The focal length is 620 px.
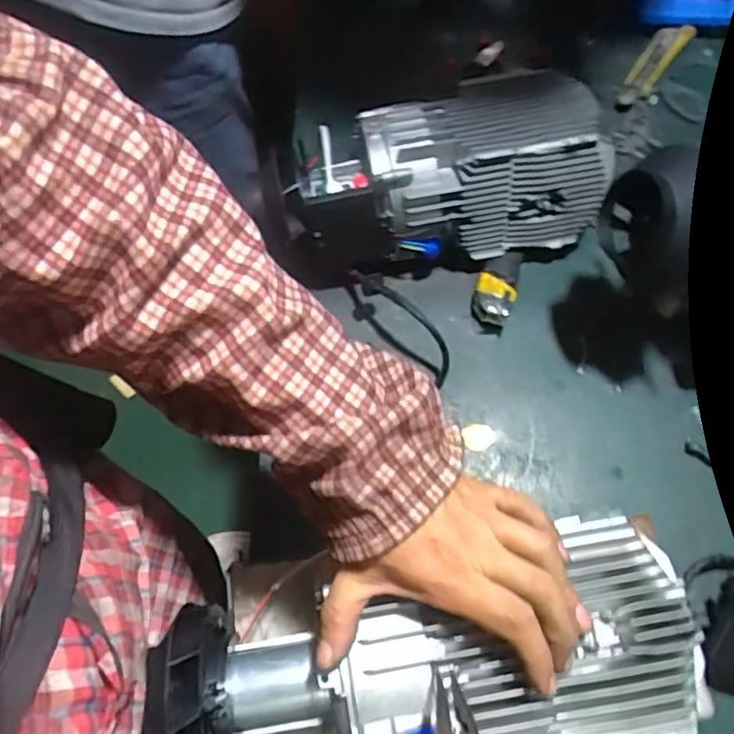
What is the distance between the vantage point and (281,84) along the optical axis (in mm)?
816

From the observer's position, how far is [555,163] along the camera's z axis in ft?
1.752

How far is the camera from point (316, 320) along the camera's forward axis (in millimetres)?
307

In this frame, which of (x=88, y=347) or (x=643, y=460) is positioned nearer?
(x=88, y=347)

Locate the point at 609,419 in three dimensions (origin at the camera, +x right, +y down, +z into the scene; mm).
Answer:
(221, 48, 565)

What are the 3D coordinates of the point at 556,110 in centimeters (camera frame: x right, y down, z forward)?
(16.8, -22.7, 54.8)

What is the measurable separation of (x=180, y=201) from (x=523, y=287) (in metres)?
0.420

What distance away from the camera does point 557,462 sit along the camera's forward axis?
0.551m

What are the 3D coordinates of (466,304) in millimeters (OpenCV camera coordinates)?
(99, -63, 615)

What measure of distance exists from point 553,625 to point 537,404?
0.288 meters

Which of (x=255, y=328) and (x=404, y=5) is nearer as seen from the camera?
(x=255, y=328)

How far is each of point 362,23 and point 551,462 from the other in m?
0.610

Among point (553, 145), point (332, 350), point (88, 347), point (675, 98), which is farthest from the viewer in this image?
point (675, 98)

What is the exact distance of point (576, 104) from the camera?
548mm

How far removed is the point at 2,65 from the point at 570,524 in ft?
1.142

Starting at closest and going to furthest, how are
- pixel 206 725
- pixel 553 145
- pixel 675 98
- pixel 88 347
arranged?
pixel 88 347 < pixel 206 725 < pixel 553 145 < pixel 675 98

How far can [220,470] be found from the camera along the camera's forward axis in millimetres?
1320

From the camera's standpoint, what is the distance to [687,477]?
534 mm

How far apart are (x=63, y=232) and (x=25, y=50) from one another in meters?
0.067

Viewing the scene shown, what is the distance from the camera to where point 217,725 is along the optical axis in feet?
1.150

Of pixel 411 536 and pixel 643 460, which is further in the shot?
pixel 643 460

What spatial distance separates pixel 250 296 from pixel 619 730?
28.7 centimetres

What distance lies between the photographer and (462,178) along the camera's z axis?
1.759ft
